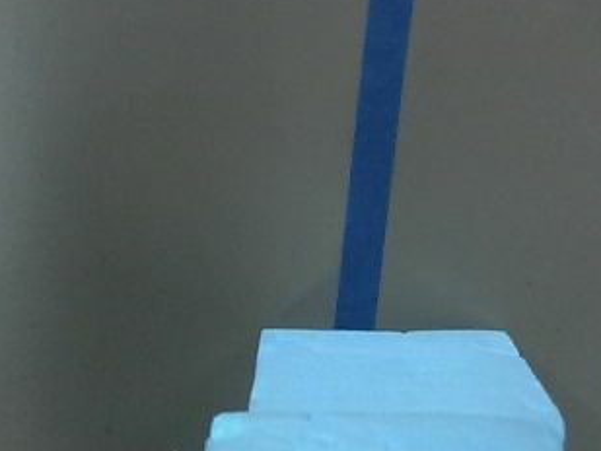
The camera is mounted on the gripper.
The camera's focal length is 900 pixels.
1. How far apart are pixel (399, 271) and pixel (35, 94) in real space, point to point?
(A) 9.5 centimetres
(B) 19.8 centimetres
(A)
2. What's the depth to pixel (35, 94)?
(A) 21.0 centimetres
(B) 6.5 centimetres
(C) 11.7 centimetres
(A)
3. From the camera's point of view, is pixel (28, 300) more than 10 centimetres away?
(A) Yes
(B) No
(A)
4. Tell me how far into the scene pixel (399, 271) sits, measured from the camera.
(A) 44.8 centimetres
(B) 21.6 centimetres
(B)
5. Distance of pixel (8, 222) from the lens?
(A) 14.6 centimetres
(B) 21.7 centimetres
(B)
